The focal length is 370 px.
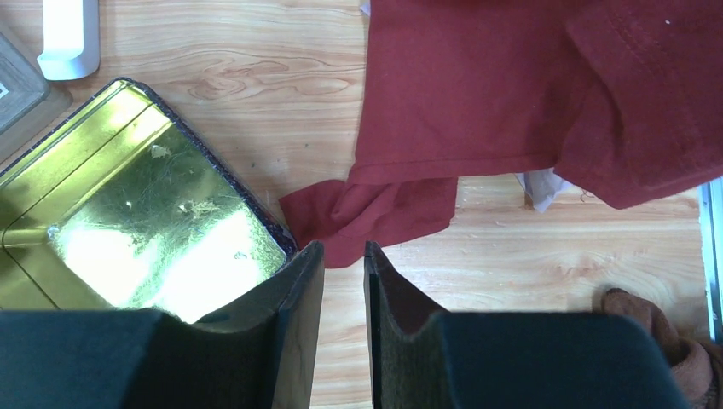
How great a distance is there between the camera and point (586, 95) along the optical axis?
0.181 m

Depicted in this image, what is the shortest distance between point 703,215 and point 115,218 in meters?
0.486

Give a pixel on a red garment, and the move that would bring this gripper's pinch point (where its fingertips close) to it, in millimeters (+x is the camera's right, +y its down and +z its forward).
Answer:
(511, 85), offset (98, -90, 70)

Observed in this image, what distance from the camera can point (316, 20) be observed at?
305 mm

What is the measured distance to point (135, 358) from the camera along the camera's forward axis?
3.1 centimetres

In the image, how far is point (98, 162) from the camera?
28.6 cm

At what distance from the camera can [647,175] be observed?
13.8cm

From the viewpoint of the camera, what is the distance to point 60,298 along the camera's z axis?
28.1cm

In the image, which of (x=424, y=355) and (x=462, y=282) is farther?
(x=462, y=282)

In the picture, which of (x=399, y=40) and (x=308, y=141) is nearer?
(x=399, y=40)

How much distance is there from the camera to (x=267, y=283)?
0.324 feet

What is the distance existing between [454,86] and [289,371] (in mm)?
212

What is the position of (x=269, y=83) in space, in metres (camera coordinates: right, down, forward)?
(-0.073, -0.097, 0.301)

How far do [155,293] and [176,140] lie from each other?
0.121 metres

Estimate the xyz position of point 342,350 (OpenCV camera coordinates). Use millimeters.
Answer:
(-13, 118, 290)

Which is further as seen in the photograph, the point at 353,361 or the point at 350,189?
the point at 353,361

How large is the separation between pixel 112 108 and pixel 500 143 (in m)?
0.268

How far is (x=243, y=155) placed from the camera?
11.68 inches
